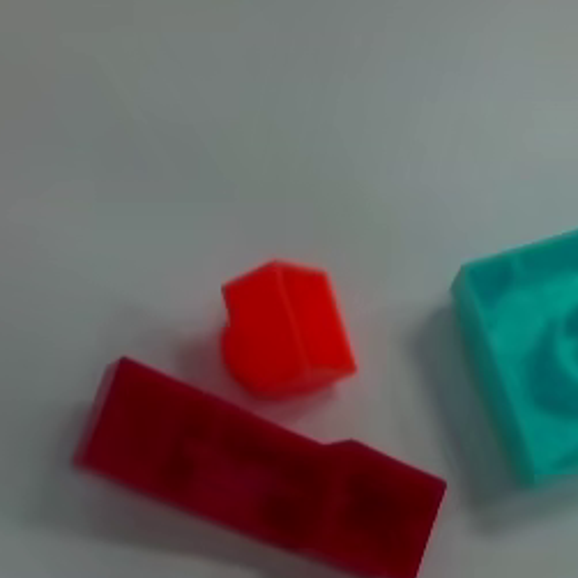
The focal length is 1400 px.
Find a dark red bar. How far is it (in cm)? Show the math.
Pixel: (344, 505)
Edges: (92, 412), (429, 535)
Size in pixels = sqrt((429 - 92)^2 + (535 - 412)^2) = 359 px
Physical size ≈ 4.9 cm
Depth = focal length * physical size / size in pixels = 1400 * 4.9 / 359 = 19.1 cm
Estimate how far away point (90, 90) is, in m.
0.208
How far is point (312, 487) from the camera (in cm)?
19.1
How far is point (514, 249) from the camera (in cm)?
19.6
